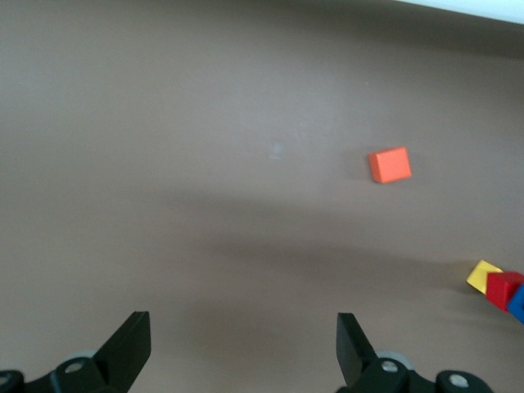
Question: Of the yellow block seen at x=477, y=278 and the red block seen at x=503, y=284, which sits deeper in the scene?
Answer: yellow block

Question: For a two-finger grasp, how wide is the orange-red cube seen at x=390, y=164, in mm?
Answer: 61

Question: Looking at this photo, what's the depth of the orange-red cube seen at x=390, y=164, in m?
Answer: 0.515

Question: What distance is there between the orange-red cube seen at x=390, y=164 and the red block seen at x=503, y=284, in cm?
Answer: 25.4

